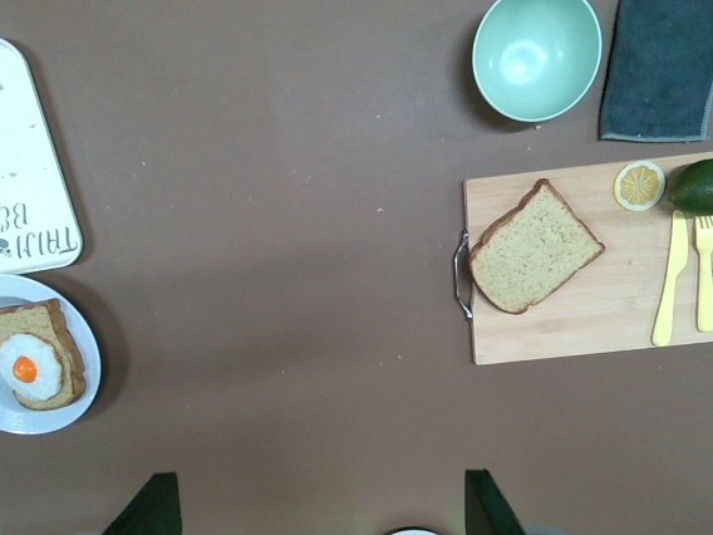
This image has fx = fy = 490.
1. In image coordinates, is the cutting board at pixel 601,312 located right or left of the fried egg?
Right
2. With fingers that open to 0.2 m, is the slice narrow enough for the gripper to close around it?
Yes
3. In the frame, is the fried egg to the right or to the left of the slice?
Left
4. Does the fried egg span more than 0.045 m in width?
Yes
